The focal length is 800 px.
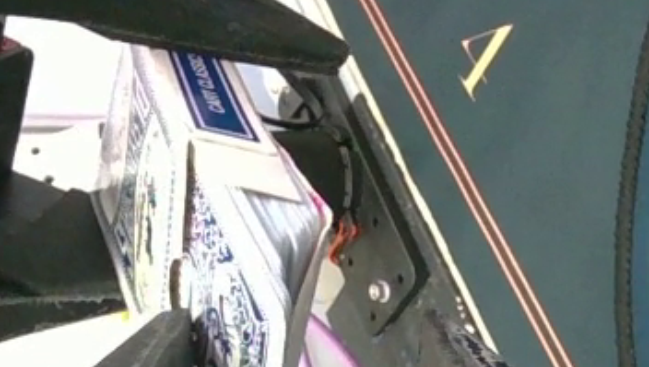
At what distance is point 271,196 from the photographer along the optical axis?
4.93 inches

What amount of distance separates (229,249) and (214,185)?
0.011m

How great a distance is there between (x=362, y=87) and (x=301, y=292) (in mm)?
400

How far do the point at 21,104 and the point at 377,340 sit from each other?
313mm

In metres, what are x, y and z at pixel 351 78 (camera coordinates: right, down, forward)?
(0.017, -0.066, 0.514)

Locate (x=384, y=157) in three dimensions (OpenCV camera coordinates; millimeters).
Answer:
(35, -15, 482)

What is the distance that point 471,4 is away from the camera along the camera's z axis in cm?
40.5

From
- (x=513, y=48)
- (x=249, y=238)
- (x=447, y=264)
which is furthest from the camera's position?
(x=447, y=264)

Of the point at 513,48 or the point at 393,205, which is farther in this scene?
the point at 393,205

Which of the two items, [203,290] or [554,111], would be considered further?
[554,111]

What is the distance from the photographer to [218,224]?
128 mm

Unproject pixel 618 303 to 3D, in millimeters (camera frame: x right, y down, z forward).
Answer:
(118, 48, 320)

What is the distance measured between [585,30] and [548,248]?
0.095 meters

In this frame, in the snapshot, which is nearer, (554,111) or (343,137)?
(554,111)

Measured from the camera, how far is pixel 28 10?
5.84 inches

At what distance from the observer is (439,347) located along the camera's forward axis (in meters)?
0.124

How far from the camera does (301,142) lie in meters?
0.492

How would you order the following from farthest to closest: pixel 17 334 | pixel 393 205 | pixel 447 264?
pixel 393 205 → pixel 447 264 → pixel 17 334

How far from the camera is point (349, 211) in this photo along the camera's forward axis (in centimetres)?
49.7

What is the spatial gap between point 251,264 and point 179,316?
0.021 m

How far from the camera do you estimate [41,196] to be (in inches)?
8.71

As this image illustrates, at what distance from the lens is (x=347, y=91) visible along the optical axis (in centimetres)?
52.0

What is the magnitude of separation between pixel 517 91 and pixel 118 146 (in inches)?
9.13
